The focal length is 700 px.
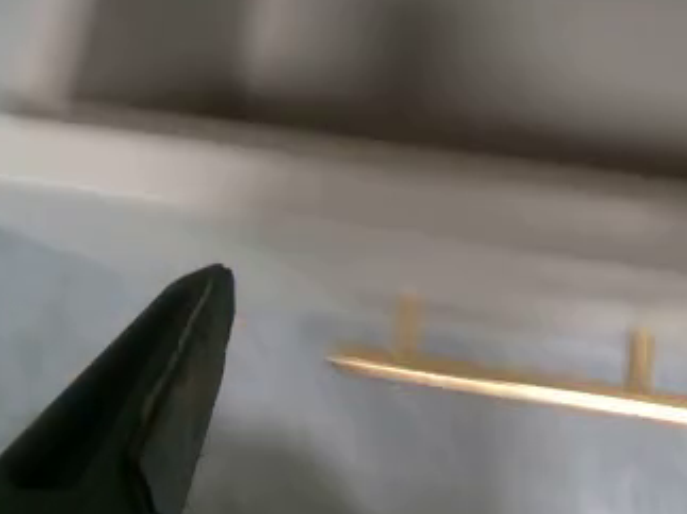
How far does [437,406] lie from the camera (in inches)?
26.67

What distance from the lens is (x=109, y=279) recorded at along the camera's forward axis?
793 millimetres

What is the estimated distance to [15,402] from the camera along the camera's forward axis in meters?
0.783

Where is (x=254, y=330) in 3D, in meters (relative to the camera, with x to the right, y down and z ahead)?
(-0.089, 0.077, 0.740)

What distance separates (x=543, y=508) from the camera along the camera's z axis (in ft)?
2.093

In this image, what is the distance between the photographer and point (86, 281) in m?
0.798

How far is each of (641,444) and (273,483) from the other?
364mm

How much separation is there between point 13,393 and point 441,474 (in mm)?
460

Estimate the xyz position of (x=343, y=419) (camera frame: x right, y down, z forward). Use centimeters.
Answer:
(0.1, 16.3, 69.5)

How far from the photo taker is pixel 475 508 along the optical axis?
0.652m

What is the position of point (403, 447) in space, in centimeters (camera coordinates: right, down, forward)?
(5.9, 18.8, 67.7)

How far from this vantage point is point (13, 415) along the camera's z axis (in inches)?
30.78

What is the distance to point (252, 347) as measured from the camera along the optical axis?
0.735m

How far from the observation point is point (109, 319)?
784 millimetres
